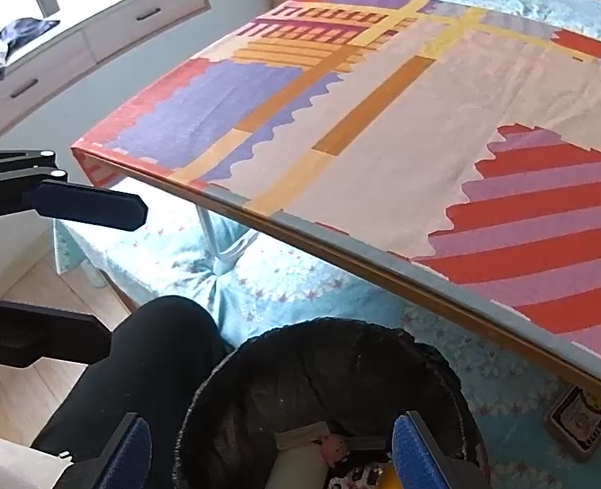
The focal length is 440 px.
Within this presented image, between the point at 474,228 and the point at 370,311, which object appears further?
the point at 370,311

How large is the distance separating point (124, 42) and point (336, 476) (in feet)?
5.313

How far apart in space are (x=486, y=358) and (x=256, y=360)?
0.274 meters

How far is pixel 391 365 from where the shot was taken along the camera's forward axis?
1.152 feet

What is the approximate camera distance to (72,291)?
52.83 inches

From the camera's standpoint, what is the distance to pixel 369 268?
0.265 m

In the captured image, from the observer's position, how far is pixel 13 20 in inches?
58.60

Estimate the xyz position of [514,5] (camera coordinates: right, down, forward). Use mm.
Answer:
(804, -935, 1362)

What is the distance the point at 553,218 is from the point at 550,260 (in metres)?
0.038

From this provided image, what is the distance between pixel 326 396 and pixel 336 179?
214mm

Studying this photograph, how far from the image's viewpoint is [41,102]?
130.0cm

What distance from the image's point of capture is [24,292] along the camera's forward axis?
55.12 inches

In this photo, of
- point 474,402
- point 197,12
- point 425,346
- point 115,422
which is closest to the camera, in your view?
point 425,346

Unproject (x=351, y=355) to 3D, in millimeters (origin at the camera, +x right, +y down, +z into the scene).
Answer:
(44, 94, 369)

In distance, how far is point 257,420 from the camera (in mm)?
399

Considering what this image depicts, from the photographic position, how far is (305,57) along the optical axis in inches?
19.01

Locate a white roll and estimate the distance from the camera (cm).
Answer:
(290, 486), 39.6 cm

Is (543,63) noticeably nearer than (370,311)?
Yes
